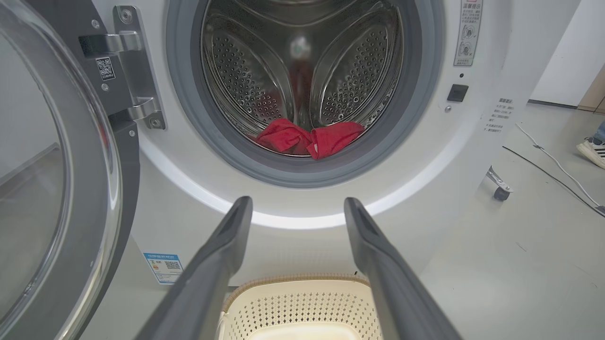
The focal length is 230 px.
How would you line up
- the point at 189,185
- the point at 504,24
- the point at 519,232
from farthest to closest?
the point at 519,232 > the point at 189,185 > the point at 504,24

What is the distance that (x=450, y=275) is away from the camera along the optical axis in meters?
0.577

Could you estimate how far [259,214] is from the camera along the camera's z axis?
38.9cm

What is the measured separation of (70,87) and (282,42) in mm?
460

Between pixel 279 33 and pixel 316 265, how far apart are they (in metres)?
0.490

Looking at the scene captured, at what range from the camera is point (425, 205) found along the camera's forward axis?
0.363m

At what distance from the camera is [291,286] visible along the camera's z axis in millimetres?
394

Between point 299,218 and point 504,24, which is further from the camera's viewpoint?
point 299,218

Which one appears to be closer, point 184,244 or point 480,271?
point 184,244

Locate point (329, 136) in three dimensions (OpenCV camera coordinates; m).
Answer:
(0.044, -0.042, 0.380)

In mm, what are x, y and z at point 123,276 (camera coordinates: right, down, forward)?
(-383, 245, 485)

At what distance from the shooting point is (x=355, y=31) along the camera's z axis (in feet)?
1.660

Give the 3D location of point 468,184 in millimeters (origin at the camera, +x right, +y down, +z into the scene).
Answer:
(250, 34, 345)

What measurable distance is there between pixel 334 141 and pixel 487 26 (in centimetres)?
23.1

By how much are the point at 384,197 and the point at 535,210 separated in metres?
0.904

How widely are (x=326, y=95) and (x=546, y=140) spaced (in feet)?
6.116

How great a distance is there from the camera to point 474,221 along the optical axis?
0.765 meters

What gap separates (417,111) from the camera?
11.67 inches

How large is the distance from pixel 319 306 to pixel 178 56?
1.468 feet

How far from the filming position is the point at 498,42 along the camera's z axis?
0.248 metres

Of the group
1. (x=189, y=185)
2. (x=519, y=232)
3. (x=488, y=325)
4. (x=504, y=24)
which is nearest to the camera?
(x=504, y=24)

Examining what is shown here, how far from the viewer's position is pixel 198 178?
35.4 cm

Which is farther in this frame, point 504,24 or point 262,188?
point 262,188
